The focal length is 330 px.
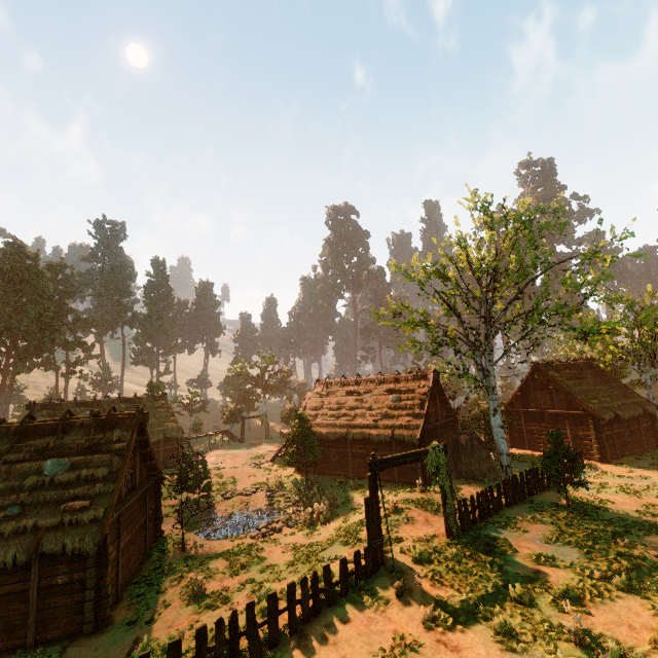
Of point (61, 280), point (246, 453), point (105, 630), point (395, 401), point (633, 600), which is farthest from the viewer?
point (61, 280)

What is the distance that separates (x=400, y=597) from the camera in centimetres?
981

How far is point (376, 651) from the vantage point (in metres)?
8.05

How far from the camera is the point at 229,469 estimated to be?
32.4 metres

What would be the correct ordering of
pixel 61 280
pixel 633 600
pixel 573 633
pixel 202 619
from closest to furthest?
1. pixel 573 633
2. pixel 633 600
3. pixel 202 619
4. pixel 61 280

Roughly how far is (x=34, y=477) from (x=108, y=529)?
416cm

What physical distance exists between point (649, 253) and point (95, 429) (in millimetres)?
112198

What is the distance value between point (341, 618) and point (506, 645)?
168 inches

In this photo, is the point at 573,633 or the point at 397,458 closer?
the point at 573,633

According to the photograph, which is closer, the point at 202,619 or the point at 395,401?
the point at 202,619

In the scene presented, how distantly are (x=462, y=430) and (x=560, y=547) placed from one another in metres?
11.2

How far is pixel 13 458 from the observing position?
14641 mm

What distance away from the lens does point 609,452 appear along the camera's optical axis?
982 inches

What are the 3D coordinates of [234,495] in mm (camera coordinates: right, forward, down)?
(-7591, 26547, 13398)

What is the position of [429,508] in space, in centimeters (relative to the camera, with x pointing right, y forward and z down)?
(499, 1639, 894)

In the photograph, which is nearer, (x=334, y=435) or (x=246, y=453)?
(x=334, y=435)

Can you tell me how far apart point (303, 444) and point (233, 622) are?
761 inches

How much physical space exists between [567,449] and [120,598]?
21.5 metres

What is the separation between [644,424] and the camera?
27984 millimetres

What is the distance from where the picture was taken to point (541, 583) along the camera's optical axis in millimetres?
9836

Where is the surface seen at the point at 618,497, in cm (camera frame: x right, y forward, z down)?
(1629, 1852, 946)

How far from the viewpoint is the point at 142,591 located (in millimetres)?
14555

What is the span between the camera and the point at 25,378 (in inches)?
2852
